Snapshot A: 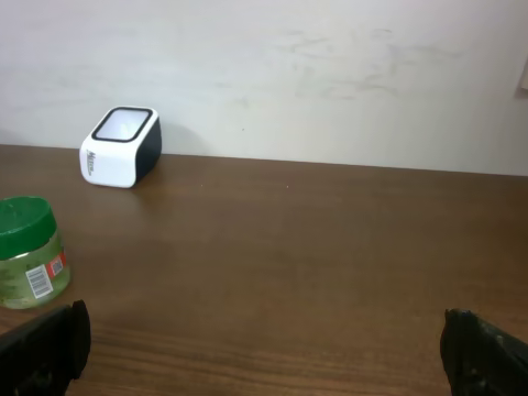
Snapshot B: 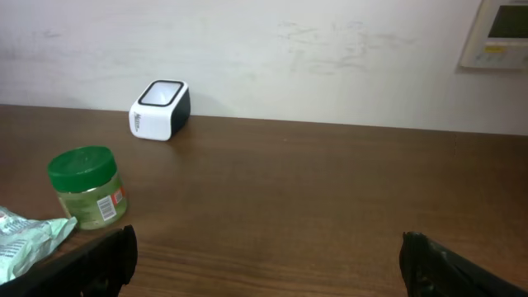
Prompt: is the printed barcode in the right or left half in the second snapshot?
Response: left

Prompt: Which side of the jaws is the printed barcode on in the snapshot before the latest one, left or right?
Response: left

